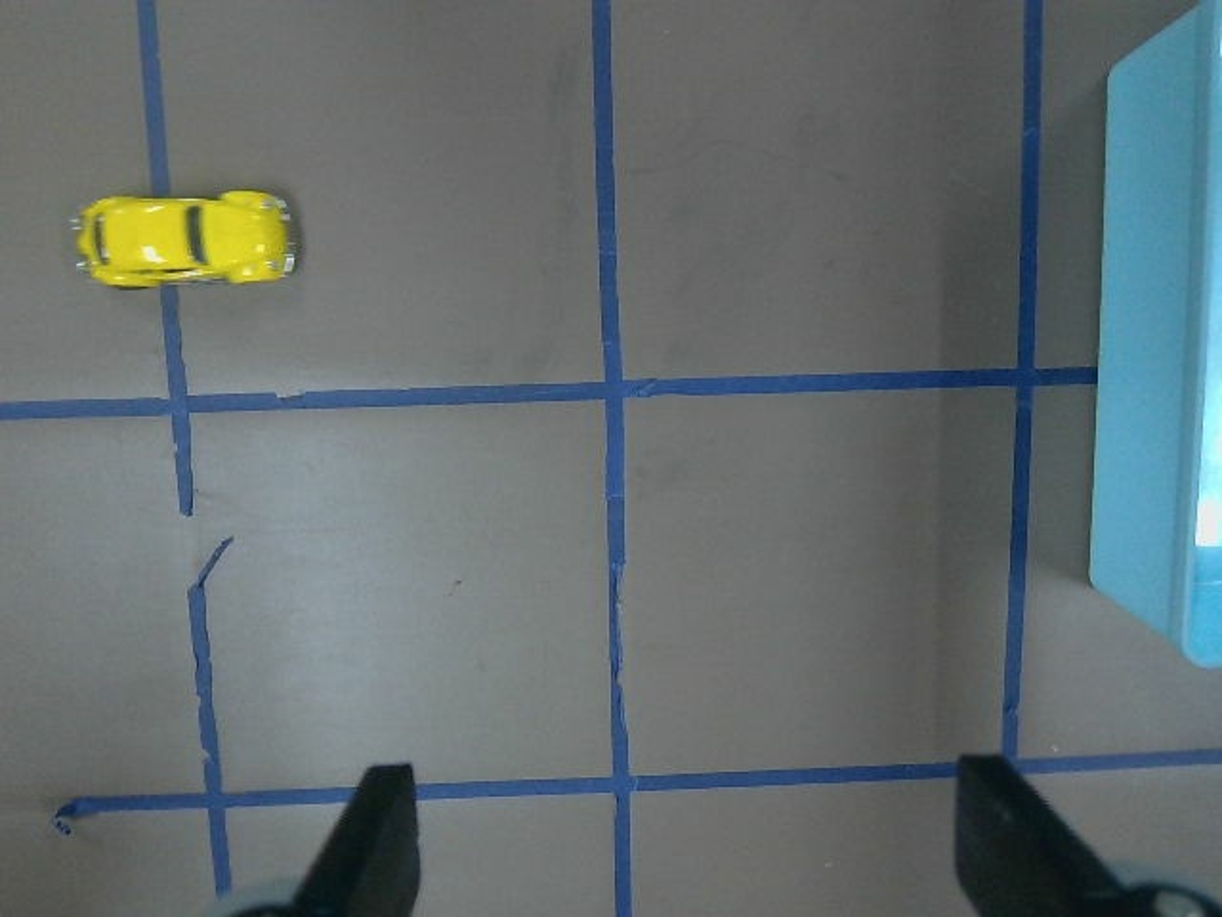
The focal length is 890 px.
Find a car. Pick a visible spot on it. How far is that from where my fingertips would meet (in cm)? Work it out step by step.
Where the fingertips would meet: pixel (680, 778), depth ≈ 16.0 cm
Car: pixel (138, 243), depth ≈ 46.7 cm
Forward = object depth - fingertip depth = 46.7 - 16.0 = 30.7 cm
Right of the fingertips ≈ -26.3 cm
Down from the fingertips ≈ -17.1 cm
Straight-line distance = sqrt(forward^2 + right^2 + down^2) = sqrt(30.7^2 + (-26.3)^2 + (-17.1)^2) = 43.9 cm
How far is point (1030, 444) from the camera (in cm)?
52.1
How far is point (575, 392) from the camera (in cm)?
50.9
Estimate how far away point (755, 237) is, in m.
0.499
